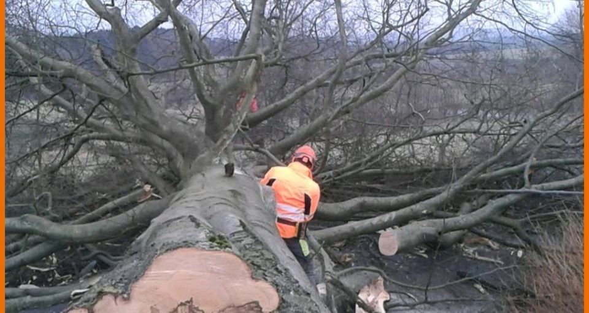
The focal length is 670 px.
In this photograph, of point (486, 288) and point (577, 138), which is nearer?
point (486, 288)

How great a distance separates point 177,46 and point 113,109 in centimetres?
145

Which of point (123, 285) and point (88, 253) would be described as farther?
point (88, 253)

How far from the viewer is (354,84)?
7.98 meters

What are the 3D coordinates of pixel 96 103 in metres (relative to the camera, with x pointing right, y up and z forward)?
(-1.72, 0.46, 5.75)

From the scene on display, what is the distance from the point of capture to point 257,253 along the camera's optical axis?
2.69m

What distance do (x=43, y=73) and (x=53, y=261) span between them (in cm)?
205

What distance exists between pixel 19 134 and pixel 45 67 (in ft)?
2.49

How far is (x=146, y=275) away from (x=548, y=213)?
5.03 meters

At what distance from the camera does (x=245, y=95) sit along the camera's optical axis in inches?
219

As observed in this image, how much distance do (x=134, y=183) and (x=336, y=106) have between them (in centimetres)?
228

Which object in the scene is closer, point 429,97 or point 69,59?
point 69,59

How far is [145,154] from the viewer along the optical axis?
6867 millimetres

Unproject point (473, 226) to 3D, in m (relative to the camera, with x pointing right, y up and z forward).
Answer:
(1.66, -0.64, 6.14)

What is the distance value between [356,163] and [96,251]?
2.70 m

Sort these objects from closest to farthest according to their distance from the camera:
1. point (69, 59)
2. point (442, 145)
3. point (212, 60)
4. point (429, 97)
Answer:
point (212, 60), point (69, 59), point (442, 145), point (429, 97)

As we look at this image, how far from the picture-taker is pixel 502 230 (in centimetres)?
754

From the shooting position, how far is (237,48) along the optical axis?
6492 mm

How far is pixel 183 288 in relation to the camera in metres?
2.23

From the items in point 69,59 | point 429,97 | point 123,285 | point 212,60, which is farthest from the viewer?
point 429,97

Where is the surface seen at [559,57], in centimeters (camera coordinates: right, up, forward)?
(318, 118, 800)

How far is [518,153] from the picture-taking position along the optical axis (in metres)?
7.24

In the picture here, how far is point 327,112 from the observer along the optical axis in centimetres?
636
